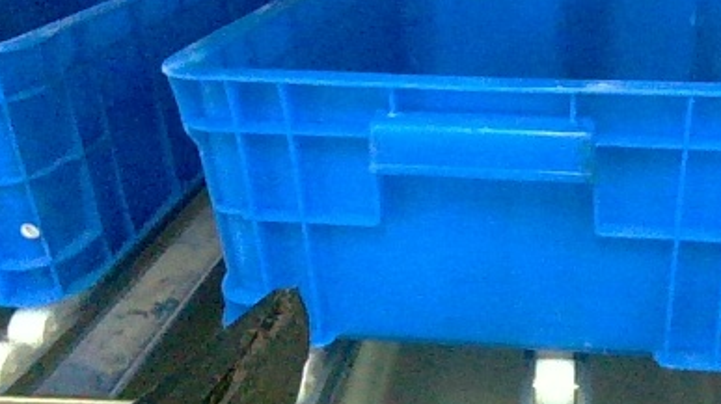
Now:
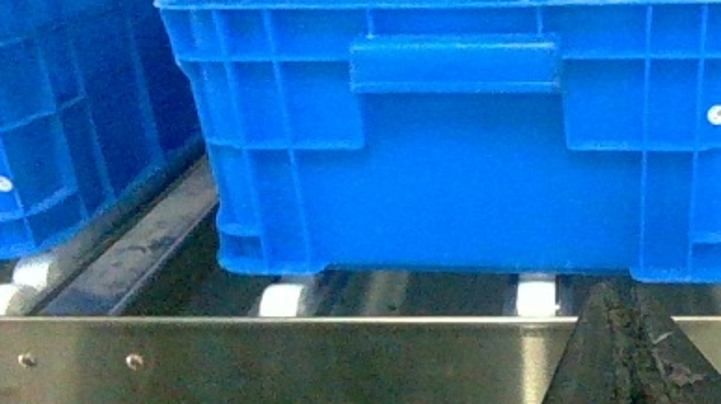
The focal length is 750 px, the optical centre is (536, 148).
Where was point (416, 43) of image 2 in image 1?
[441, 126]
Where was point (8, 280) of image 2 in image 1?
[2, 336]
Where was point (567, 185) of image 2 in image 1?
[592, 268]
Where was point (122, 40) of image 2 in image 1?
[125, 79]
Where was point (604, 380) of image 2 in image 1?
on the gripper
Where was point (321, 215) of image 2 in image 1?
[333, 287]
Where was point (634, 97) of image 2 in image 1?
[668, 186]
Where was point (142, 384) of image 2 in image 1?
out of view
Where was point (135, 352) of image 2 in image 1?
out of view
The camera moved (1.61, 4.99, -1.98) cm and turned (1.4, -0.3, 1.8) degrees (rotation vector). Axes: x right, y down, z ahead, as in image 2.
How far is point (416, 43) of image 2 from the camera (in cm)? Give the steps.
Match in image 1: (441, 126)
Lens distortion: small
Corrected for the turn = (441, 126) rotated by (-1.4, 0.3, -1.8) degrees = (445, 147)
Shift in y = 147 - 43 = 104 px
Pixels from centre = 147 - 148 = -1 px
Depth = (focal length · move down - pixels from centre · move ahead) / shift = (750 · 4.99 - (-1) · (-1.98)) / 104 = (3742.5 - 1.98) / 104 = 3740.52 / 104 = 36.0 cm
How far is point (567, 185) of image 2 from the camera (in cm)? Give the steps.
Match in image 1: (592, 268)
Lens distortion: small
Corrected for the turn = (592, 268) rotated by (-1.4, 0.3, -1.8) degrees = (600, 285)
Shift in y = 285 - 185 = 100 px
Pixels from centre = 285 - 148 = 137 px
Depth = (focal length · move down - pixels from centre · move ahead) / shift = (750 · 4.99 - 137 · (-1.98)) / 100 = (3742.5 - (-271.26)) / 100 = 4013.76 / 100 = 40.1 cm
